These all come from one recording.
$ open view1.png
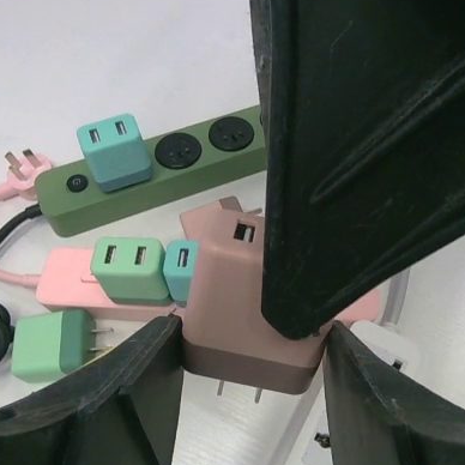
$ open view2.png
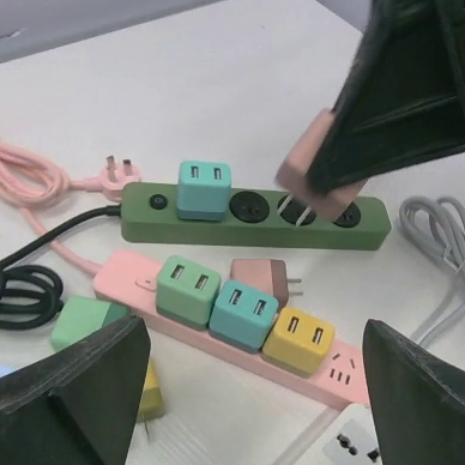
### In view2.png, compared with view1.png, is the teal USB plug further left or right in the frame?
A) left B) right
B

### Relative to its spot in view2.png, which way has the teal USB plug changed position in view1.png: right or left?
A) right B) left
B

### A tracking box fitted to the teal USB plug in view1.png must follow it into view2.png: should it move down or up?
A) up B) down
B

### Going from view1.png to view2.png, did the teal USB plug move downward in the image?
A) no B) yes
B

